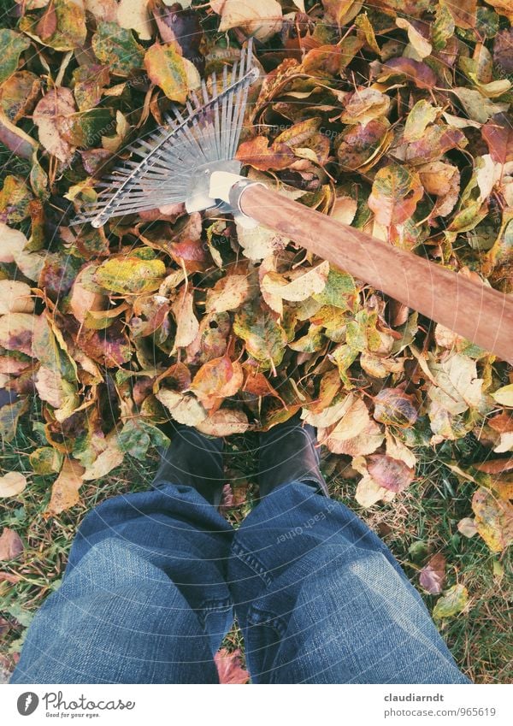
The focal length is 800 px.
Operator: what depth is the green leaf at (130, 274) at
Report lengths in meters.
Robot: 1.025
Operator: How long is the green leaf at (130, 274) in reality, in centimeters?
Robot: 9.0
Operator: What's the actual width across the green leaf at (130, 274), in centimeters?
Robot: 4.5
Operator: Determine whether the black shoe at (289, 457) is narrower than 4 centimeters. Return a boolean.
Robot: false
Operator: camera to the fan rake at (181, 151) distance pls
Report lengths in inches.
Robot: 39.5
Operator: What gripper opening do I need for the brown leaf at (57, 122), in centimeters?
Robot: 5.2
